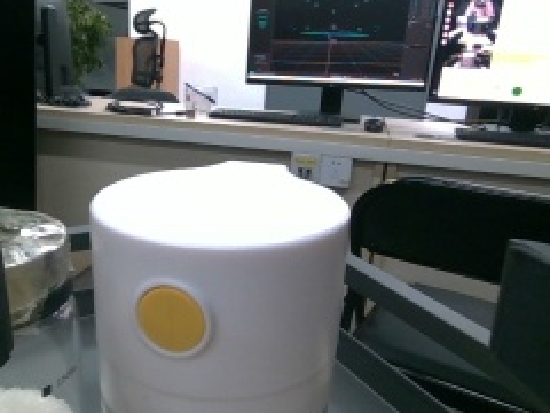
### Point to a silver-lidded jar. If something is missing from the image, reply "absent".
(37, 269)

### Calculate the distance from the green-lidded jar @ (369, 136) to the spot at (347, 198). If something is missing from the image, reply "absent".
absent

